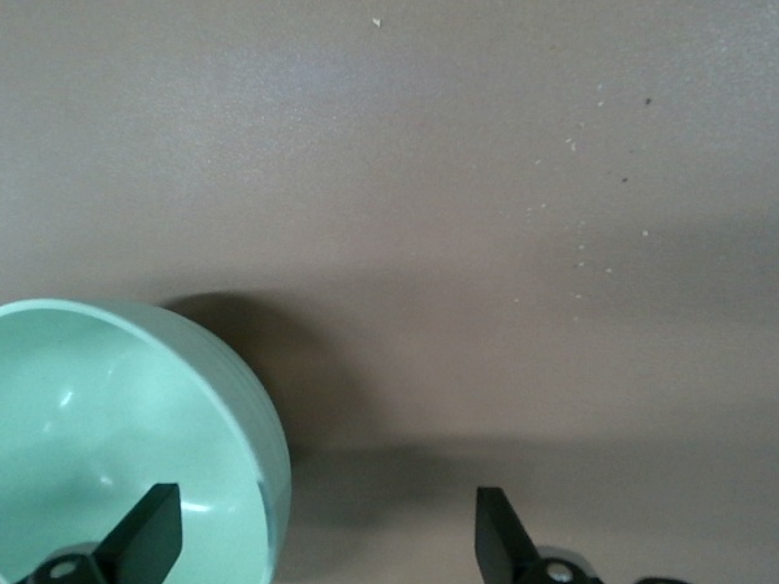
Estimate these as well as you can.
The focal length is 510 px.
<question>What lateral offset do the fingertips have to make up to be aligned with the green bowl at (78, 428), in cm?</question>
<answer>left by 11.5 cm</answer>
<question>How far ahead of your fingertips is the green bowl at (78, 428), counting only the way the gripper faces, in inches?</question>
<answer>2.3 in</answer>
